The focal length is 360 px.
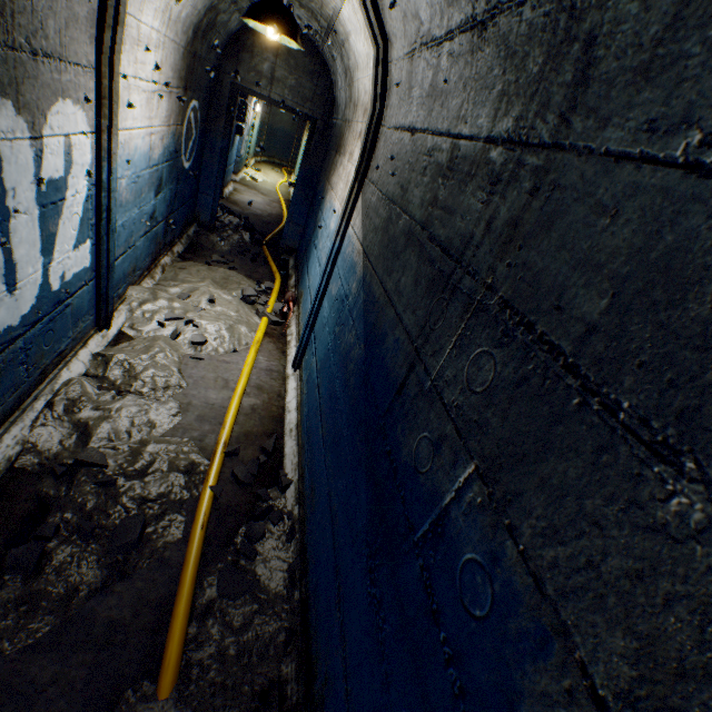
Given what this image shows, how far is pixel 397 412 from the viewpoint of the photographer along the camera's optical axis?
51.3 inches

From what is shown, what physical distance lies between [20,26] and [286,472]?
2588 millimetres

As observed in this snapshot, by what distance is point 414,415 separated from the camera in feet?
3.88

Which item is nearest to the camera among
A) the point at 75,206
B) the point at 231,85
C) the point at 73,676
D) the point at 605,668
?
the point at 605,668

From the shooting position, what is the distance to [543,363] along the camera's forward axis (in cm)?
74

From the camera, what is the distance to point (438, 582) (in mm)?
889

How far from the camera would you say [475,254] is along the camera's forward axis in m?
1.05

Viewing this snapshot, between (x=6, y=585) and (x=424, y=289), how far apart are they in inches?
84.6

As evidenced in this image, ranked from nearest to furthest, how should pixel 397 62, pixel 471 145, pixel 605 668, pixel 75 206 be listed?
pixel 605 668 → pixel 471 145 → pixel 397 62 → pixel 75 206

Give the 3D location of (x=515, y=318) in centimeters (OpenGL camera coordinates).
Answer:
(38, 9, -84)

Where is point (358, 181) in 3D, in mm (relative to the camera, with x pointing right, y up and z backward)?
(20, 1273, -2604)

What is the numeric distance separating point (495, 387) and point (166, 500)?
6.77ft

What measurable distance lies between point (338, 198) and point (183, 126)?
2126 mm

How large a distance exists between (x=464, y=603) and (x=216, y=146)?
6275mm

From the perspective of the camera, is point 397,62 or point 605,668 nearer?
point 605,668

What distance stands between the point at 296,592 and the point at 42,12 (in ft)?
9.64

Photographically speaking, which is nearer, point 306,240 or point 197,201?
point 306,240

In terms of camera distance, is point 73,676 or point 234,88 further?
point 234,88

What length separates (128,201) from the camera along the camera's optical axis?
9.75 ft

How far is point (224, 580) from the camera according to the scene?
183 centimetres

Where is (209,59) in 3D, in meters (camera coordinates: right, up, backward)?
(-1.79, 3.62, -4.35)

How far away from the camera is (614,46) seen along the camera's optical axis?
0.68 meters

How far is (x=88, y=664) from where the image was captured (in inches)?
57.8
